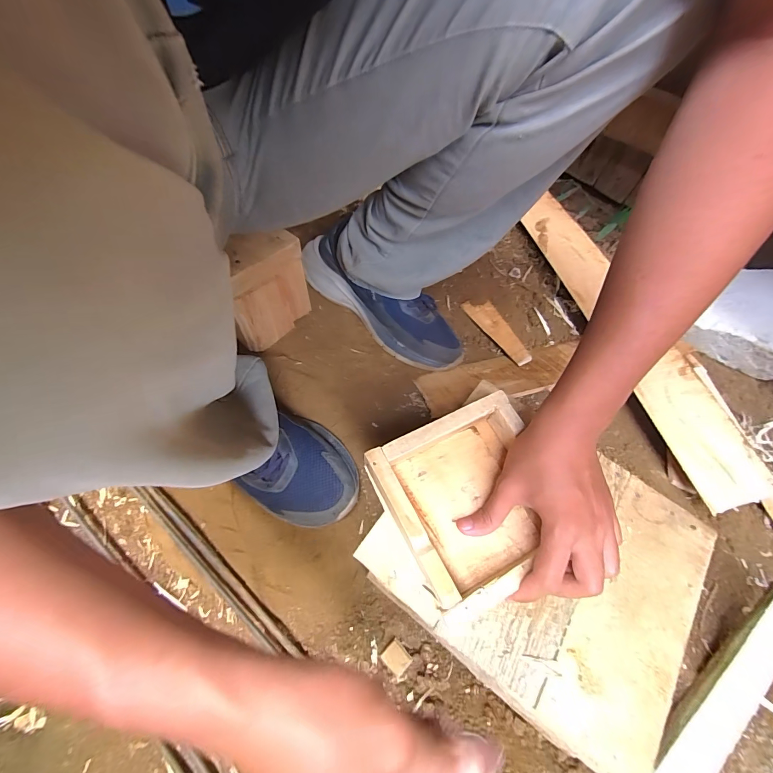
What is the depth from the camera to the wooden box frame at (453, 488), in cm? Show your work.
Edges: (431, 422), (512, 594)
True size across the view ~ 17.1 cm
Apparent size = sqrt((512 - 431)**2 + (594 - 422)**2) = 190 px
Focal length ~ 360 px
Distance = focal length * true size / apparent size = 360 * 17.1 / 190 = 32.4 cm
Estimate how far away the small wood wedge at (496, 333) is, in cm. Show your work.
Edges: (468, 301), (525, 365)
True size across the view ~ 14.1 cm
Apparent size = sqrt((525 - 468)**2 + (365 - 301)**2) = 86 px
Distance = focal length * true size / apparent size = 360 * 14.1 / 86 = 59.0 cm
